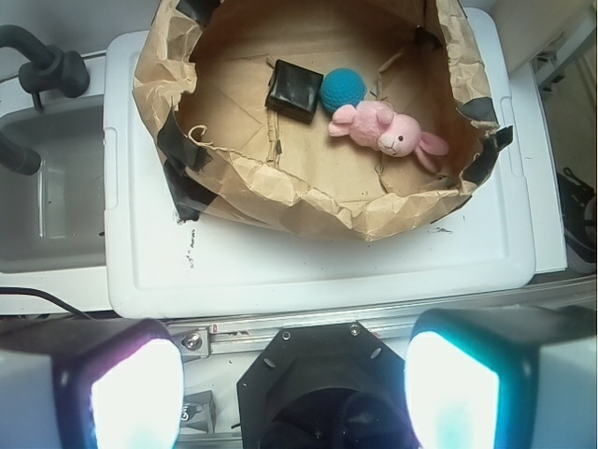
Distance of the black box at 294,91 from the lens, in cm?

28.8 centimetres

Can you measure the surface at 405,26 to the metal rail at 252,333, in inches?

13.4 inches

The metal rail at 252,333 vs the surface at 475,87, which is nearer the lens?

the surface at 475,87

